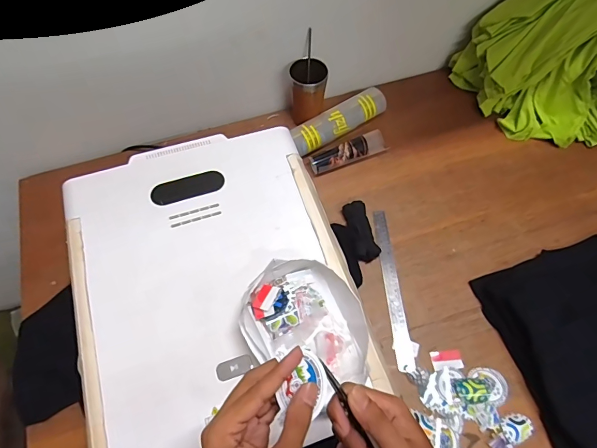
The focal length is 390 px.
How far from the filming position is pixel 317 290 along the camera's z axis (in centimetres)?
57.9

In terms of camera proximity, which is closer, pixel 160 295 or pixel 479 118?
pixel 160 295

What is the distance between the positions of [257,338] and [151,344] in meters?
0.160

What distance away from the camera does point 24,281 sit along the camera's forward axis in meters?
0.768

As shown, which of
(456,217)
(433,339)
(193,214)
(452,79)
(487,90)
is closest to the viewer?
(193,214)

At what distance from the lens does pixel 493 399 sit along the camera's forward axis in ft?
2.170

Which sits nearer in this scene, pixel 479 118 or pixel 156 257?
pixel 156 257

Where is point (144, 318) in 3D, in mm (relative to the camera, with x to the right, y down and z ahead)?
(-223, 138, 561)

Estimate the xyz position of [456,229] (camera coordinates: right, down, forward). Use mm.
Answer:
(336, 13, 826)

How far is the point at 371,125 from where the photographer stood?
97.4cm

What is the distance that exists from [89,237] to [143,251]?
3.50 inches

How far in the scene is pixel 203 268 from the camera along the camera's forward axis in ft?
1.961

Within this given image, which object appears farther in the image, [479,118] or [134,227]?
[479,118]

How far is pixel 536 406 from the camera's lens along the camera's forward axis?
2.181 feet

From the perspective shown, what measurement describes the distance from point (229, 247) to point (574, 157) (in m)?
0.841

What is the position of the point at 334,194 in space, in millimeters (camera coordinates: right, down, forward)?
(79, -65, 852)

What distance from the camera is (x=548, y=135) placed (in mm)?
928

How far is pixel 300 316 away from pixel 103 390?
282mm

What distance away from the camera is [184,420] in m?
0.508

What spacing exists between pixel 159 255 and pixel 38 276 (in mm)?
348

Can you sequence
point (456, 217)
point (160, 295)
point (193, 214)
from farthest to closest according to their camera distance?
point (456, 217), point (193, 214), point (160, 295)

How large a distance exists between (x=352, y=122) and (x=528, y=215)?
439 mm

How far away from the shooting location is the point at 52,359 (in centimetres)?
70.1
